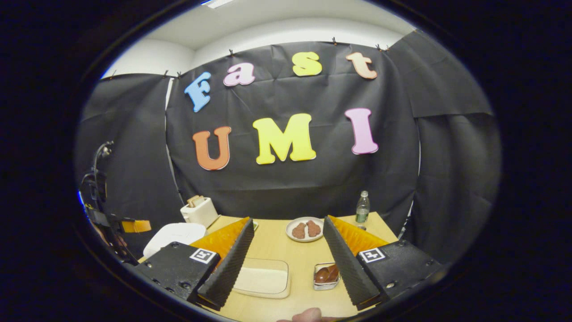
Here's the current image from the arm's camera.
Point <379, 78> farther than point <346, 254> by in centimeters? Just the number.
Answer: 60.3
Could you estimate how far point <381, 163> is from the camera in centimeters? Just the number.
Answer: 74.6
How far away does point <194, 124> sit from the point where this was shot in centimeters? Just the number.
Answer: 81.6
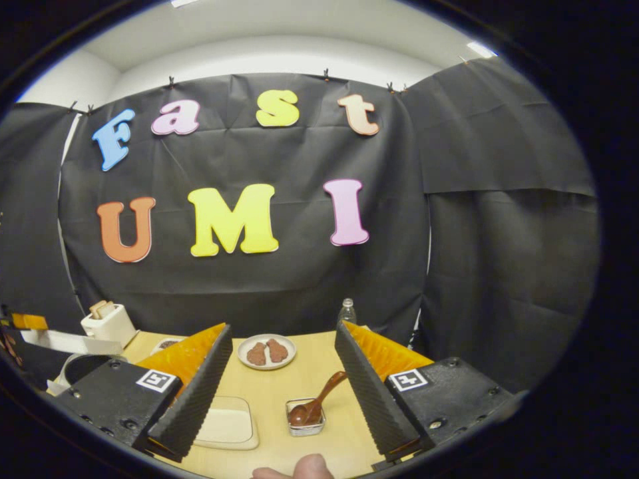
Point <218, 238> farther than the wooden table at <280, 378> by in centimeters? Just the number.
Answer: 27.4
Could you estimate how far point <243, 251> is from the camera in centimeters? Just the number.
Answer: 79.5
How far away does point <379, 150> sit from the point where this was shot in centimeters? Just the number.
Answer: 92.9
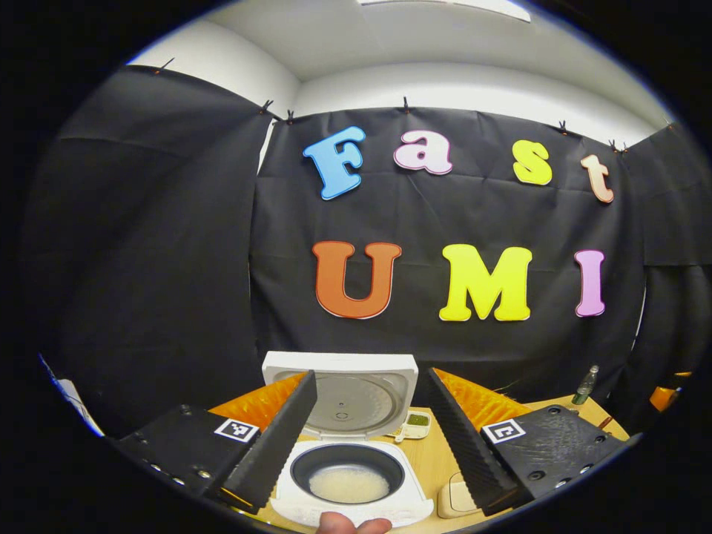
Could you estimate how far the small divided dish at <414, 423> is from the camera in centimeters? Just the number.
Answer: 51.3
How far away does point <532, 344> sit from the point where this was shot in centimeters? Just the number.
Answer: 60.1
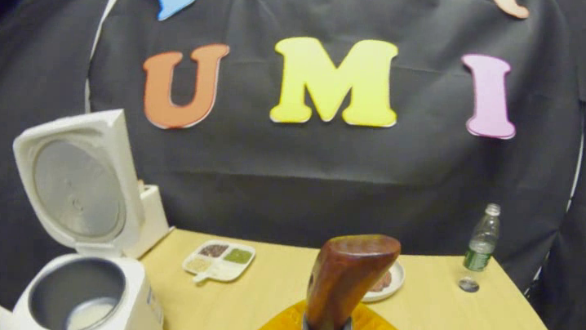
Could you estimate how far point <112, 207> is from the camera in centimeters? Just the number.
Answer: 32.0
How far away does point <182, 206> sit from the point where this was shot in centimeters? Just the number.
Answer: 80.8
